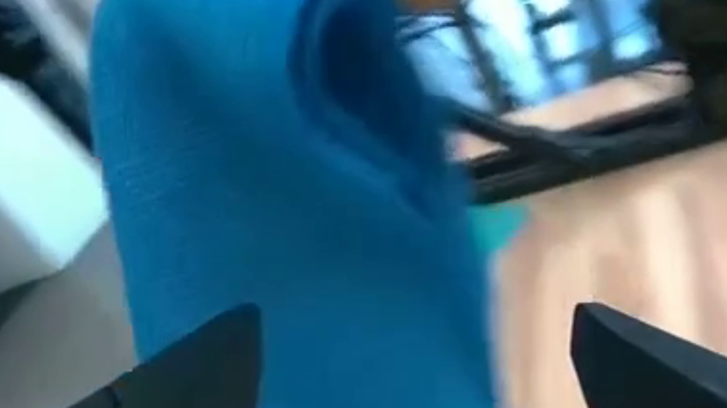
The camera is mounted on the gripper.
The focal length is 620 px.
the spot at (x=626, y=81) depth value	0.705 m.
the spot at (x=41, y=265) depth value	3.657 m.
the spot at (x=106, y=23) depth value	0.113 m.
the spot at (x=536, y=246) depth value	0.555 m.
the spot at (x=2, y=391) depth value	2.834 m.
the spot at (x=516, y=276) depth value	0.537 m.
